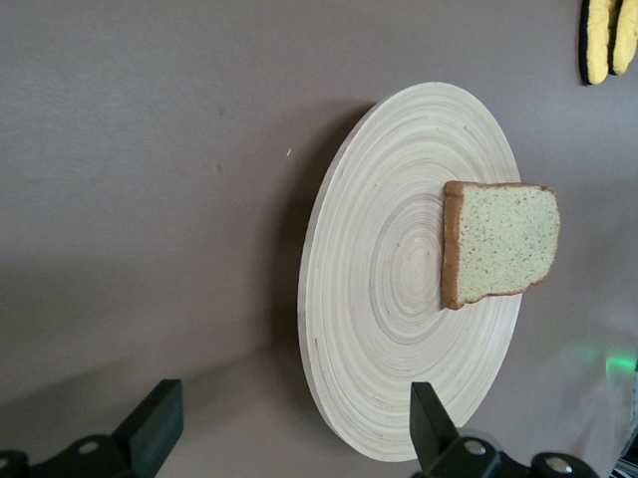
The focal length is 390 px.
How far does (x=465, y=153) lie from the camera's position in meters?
0.342

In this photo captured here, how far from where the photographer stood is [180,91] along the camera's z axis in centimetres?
20.2

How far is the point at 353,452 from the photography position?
0.322 meters

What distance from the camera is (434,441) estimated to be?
115 mm

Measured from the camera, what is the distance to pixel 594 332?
0.749 m

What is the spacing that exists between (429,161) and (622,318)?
0.872 meters

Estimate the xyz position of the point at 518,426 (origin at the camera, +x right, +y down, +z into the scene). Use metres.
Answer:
(0.279, 0.261, 0.543)

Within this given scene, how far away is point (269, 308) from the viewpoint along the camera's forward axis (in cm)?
25.2

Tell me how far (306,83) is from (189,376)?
19.7 centimetres

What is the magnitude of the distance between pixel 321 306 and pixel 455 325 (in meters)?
0.192

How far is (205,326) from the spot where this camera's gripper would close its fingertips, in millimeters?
83

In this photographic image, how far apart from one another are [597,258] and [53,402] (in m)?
0.833

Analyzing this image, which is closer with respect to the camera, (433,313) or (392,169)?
(392,169)

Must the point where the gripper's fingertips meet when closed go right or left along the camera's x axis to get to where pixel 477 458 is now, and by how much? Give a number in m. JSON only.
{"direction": "right", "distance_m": 0.050}

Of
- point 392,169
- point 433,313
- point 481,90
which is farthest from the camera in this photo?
point 481,90

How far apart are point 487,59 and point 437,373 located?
0.323m

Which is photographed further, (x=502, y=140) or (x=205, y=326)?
(x=502, y=140)

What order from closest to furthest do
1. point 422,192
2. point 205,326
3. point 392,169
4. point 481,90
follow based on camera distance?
point 205,326
point 392,169
point 422,192
point 481,90

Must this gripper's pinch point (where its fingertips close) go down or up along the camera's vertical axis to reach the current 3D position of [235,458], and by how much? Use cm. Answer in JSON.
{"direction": "down", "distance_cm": 7.5}

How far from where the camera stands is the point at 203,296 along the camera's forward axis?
22.1 cm

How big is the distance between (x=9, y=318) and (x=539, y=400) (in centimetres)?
66.5

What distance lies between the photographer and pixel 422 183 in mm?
320

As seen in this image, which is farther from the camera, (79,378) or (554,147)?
(554,147)

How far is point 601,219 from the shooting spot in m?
0.708

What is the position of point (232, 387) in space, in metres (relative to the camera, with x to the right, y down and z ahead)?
(-0.055, 0.090, 0.239)

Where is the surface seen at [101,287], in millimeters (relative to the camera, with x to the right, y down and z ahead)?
(-107, 21, 186)

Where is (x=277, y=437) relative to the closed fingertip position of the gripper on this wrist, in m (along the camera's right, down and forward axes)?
(-0.021, 0.072, 0.101)
